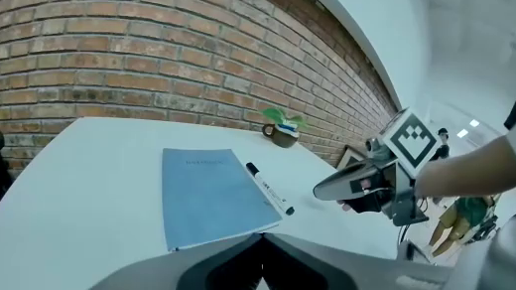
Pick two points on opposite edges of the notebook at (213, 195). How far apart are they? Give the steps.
True span ≈ 15.5 cm
Edges: (161, 199), (264, 193)
Apparent span = √((264 - 161)² + (199 - 193)²) = 103 px
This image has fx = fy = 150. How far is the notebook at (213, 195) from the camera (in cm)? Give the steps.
Depth = focal length · true span / apparent span = 150 · 15.5 / 103 = 22.6 cm
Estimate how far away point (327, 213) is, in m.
0.283
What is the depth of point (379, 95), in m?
1.238
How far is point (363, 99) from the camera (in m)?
1.115
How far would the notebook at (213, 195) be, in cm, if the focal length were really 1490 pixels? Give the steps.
Depth = focal length · true span / apparent span = 1490 · 15.5 / 103 = 224.2 cm
